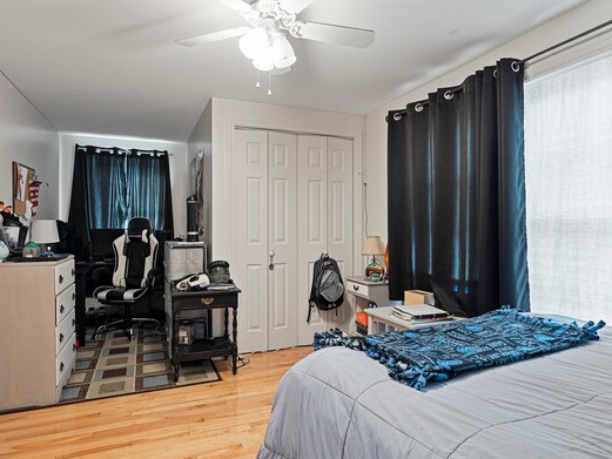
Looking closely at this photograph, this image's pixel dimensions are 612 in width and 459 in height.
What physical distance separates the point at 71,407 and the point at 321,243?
2.67 meters

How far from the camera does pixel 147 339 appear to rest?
4.08 m

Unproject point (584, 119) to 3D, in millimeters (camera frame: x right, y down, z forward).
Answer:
(1613, -641, 2188)

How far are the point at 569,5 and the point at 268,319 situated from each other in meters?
3.37

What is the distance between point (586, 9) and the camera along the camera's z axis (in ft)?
7.04

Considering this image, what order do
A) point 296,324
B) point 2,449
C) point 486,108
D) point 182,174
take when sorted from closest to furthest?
1. point 2,449
2. point 486,108
3. point 296,324
4. point 182,174

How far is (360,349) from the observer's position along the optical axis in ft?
4.38

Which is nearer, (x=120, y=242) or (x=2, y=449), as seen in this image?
(x=2, y=449)

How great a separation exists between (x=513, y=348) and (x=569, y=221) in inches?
53.8

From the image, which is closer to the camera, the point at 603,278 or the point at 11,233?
the point at 603,278

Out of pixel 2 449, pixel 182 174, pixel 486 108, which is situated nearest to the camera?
pixel 2 449

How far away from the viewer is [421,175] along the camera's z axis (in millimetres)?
3248

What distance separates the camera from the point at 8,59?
2.66m

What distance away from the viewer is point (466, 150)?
109 inches

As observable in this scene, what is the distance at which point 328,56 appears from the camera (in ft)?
8.99

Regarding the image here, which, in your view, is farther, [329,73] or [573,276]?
[329,73]

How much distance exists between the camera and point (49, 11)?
2.09 metres

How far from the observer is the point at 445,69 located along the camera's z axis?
3.04 metres

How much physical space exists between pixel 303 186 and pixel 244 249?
3.13ft

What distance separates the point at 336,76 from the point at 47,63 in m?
2.34

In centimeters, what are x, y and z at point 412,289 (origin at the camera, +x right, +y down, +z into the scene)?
(95, 54, 328)

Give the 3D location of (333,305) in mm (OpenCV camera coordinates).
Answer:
(285, 829, 3910)

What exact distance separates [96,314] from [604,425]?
5366 millimetres
